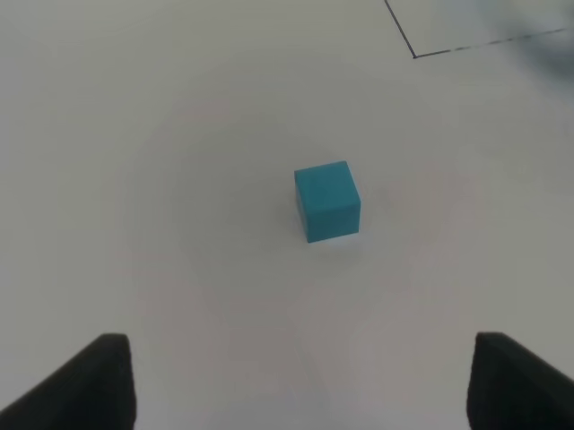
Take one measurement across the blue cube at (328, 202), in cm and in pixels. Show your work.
Physical span ≈ 5.4 cm
Endpoints: (321, 166), (336, 236)
Span in the image = √((336 − 321)² + (236 − 166)²) = 72 px
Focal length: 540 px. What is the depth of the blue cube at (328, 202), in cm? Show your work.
Depth = focal length × physical span / span in the image = 540 × 5.4 / 72 = 40.5 cm
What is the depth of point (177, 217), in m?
0.434
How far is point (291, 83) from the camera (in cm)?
51.7
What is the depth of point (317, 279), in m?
0.394
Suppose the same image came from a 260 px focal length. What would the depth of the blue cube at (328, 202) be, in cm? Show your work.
Depth = focal length × physical span / span in the image = 260 × 5.4 / 72 = 19.5 cm
